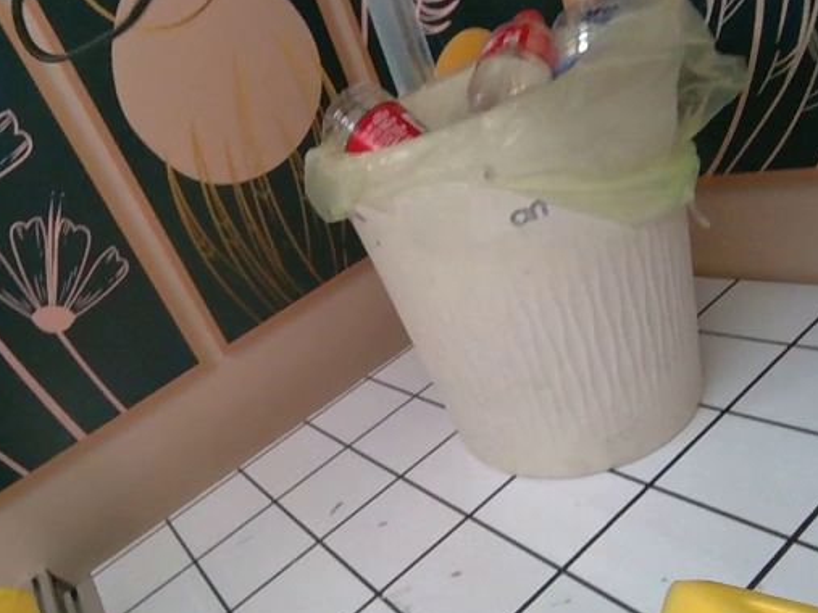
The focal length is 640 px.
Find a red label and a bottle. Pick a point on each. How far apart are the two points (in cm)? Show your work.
Red label: at (388, 126), depth ≈ 46.6 cm
Bottle: at (517, 58), depth ≈ 44.9 cm
Gap across the image ≈ 9.9 cm
Depth gap = 46.6 − 44.9 = 1.7 cm
Distance = √(gap across the image² + depth gap²) = √(9.9² + 1.7²) = 10.0 cm
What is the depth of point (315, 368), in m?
0.870
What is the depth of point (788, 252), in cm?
60.6
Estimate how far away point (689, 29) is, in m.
0.349
